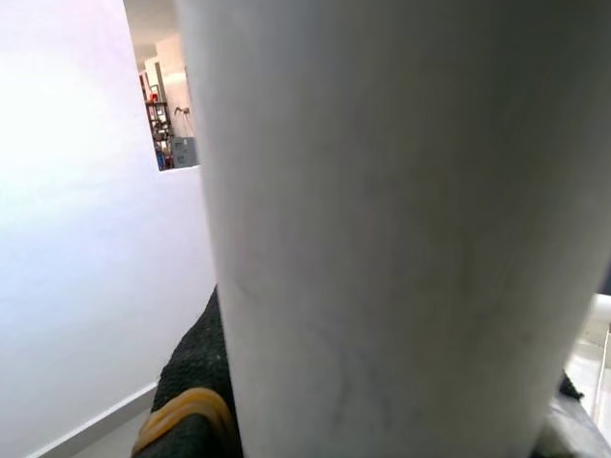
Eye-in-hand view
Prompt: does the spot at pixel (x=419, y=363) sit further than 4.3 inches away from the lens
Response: no

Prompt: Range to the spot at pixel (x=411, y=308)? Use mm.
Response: I'd say 51 millimetres.

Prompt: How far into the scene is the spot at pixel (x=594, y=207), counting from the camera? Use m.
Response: Estimated at 0.049 metres.

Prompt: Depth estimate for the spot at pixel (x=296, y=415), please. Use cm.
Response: I'd estimate 6.1 centimetres.

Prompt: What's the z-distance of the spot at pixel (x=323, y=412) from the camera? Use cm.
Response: About 6.0 centimetres from the camera.

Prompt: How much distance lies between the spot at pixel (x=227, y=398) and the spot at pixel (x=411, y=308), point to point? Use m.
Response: My estimate is 0.038 metres.

